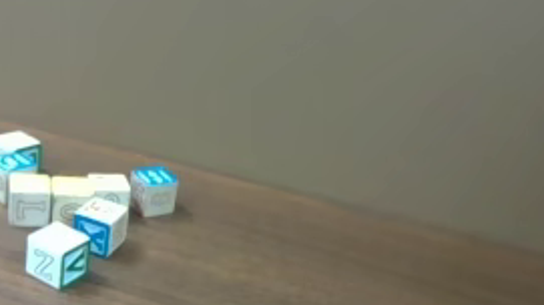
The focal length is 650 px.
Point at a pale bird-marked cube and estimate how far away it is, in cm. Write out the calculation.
Position in the image: (57, 251)
Opposite edges: (58, 223), (58, 287)
Size in pixels = 287 − 223 = 64 px
Actual size ≈ 4.3 cm
Depth = focal length × actual size ÷ size in pixels = 650 × 4.3 ÷ 64 = 43.7 cm
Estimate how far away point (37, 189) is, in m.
0.488
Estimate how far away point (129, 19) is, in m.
0.612
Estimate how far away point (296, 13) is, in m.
0.579
